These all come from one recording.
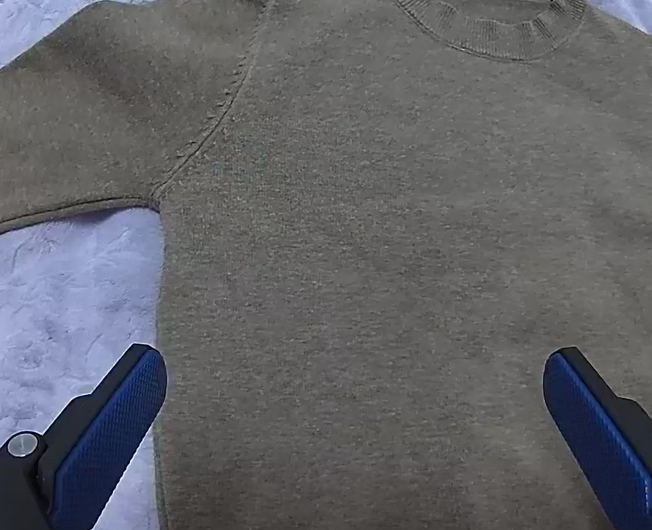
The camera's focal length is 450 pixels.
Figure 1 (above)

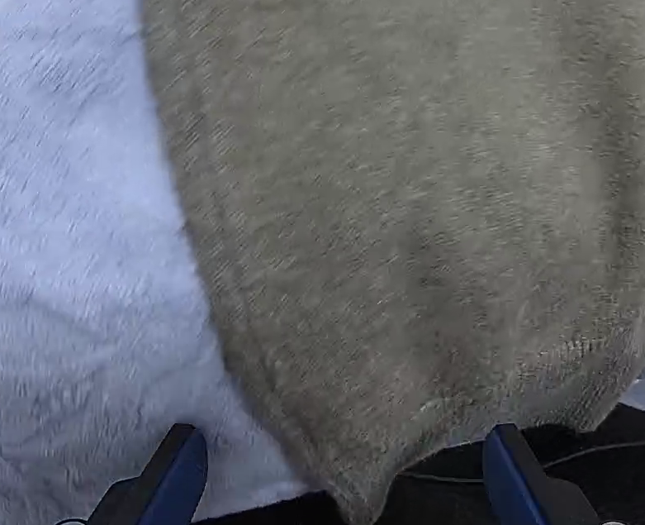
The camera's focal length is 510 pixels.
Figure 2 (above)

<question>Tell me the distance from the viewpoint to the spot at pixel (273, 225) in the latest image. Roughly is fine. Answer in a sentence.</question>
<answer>The distance between the lens and the spot at pixel (273, 225) in the latest image is 116 millimeters.</answer>
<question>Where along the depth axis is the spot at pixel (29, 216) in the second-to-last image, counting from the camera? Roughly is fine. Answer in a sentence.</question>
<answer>The spot at pixel (29, 216) in the second-to-last image sits 259 millimeters from the camera.</answer>
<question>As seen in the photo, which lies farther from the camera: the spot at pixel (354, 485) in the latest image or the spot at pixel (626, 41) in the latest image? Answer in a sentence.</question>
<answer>Out of the spot at pixel (354, 485) in the latest image and the spot at pixel (626, 41) in the latest image, the one further from the camera is the spot at pixel (626, 41) in the latest image.</answer>
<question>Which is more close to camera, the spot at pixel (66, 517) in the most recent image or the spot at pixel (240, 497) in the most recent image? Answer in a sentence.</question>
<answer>Depth-wise, of the spot at pixel (66, 517) in the most recent image and the spot at pixel (240, 497) in the most recent image, the nearer is the spot at pixel (66, 517) in the most recent image.</answer>
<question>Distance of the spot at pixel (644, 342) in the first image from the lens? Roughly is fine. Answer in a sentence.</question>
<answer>The distance between the lens and the spot at pixel (644, 342) in the first image is 257 millimeters.</answer>
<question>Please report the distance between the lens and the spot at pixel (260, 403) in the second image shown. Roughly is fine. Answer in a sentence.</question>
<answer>The z-distance from the camera to the spot at pixel (260, 403) in the second image shown is 120 millimeters.</answer>
